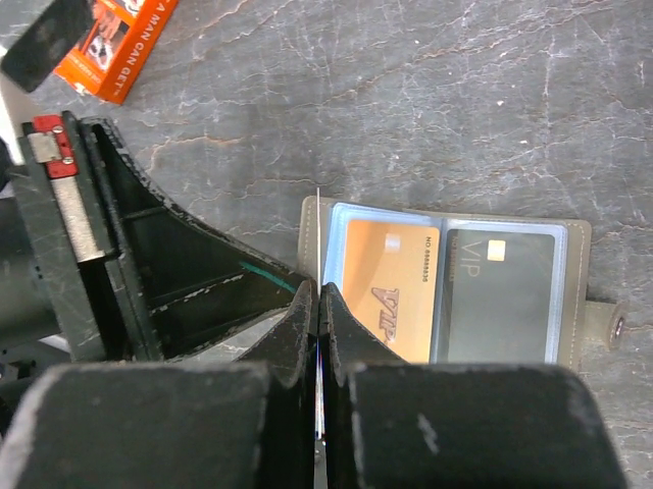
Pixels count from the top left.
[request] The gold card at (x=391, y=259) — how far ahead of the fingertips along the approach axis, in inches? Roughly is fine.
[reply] 2 in
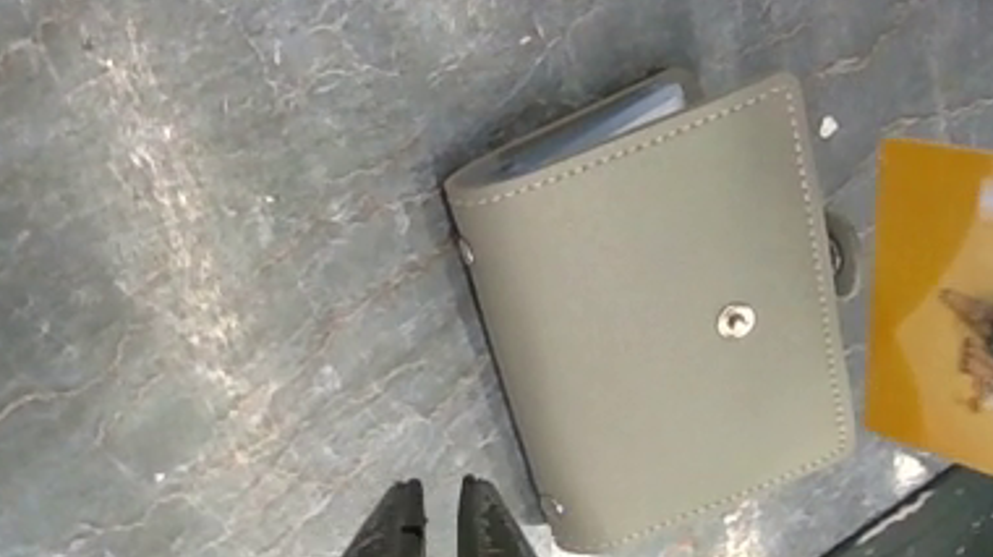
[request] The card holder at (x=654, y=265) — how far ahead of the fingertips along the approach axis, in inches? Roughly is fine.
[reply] 3 in
